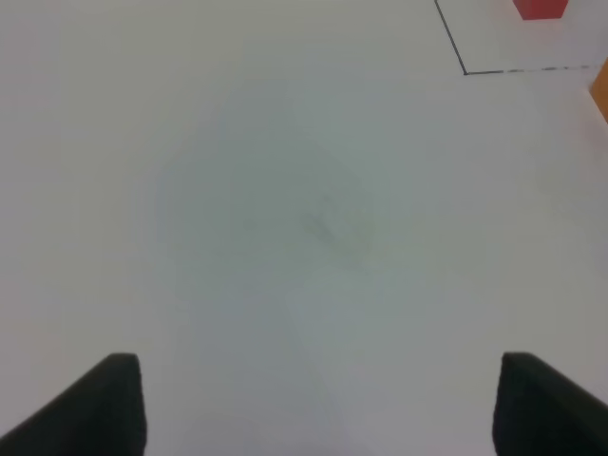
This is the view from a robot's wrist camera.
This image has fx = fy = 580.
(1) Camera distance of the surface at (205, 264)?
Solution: 0.331 meters.
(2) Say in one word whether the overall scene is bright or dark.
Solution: Bright
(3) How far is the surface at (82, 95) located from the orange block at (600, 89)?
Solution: 0.366 meters.
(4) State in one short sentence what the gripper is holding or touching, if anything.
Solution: The gripper isn't holding anything.
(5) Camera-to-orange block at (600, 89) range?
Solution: 0.414 meters.
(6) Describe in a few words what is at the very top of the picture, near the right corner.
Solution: part of a red, block-like object
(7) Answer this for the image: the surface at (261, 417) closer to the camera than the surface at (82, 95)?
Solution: Yes.
